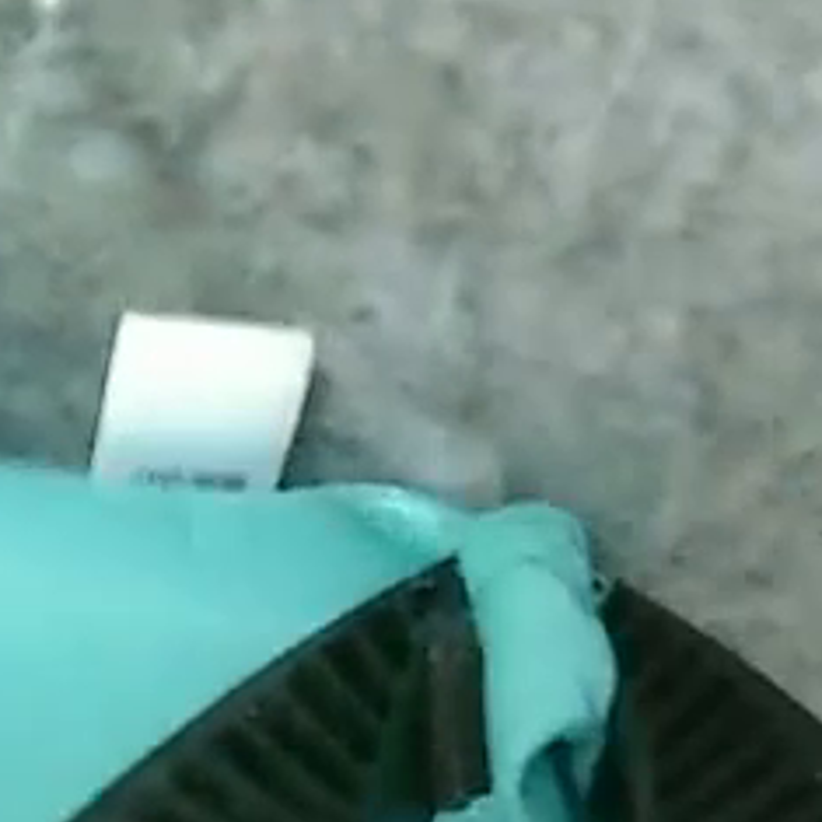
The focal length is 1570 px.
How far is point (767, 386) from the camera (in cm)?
11.6
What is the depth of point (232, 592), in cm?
12.1
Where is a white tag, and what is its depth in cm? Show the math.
Position in the image: (201, 397)
Edges: (102, 392), (303, 413)
Size in the image = √((303 − 102)² + (413 − 392)²) = 202 px
True size ≈ 1.5 cm
Distance = focal length × true size / size in the image = 1570 × 1.5 / 202 = 11.7 cm
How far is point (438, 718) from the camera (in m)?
0.117
